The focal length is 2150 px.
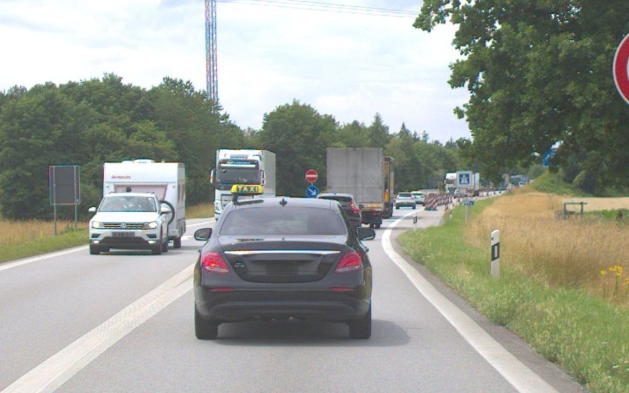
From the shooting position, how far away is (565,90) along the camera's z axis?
3842 centimetres

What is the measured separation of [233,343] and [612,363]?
514cm

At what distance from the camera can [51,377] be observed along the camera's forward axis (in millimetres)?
17617

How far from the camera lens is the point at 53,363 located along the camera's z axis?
1905cm

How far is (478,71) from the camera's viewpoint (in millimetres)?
44258

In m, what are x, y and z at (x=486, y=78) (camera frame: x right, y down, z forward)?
(3.56, -2.44, 44.76)

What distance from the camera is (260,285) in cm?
2063

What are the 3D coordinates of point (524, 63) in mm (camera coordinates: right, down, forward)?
(3929, -2486, 40336)

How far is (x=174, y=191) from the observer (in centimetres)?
5756

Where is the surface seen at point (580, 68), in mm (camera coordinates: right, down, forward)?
(4743, -2253, 38332)

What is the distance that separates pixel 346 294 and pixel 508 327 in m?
4.69

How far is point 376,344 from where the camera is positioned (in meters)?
21.5

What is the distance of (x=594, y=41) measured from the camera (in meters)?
38.1

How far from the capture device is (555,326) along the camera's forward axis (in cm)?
2228
